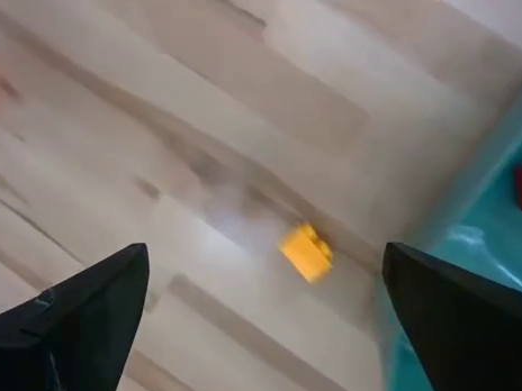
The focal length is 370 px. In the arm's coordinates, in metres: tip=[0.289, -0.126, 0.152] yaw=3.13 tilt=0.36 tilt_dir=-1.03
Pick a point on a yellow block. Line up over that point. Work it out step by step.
Yellow block: at (307, 252)
Spot straight below the gripper: (298, 213)
Error right in the picture ≈ 0.007 m
Error up in the picture ≈ -0.023 m
Picture right, in the arm's axes = (cos(yaw), sin(yaw)) = (cos(3.13), sin(3.13)) = (-1.000, 0.012)
Picture up, in the arm's axes = (-sin(yaw), cos(yaw)) = (-0.012, -1.000)
Move = error right × picture right + error up × picture up = 0.007 × (-1.000, 0.012) + (-0.023) × (-0.012, -1.000) = (-0.007, 0.023) m
Goal = tip + move = (0.289, -0.126) + (-0.007, 0.023) = (0.282, -0.103) m
Distance to move = √((-0.007)² + 0.023²) = 0.024 m
Lined up to begin with (within 0.02 m)? 0.024 ≥ 0.02, so no
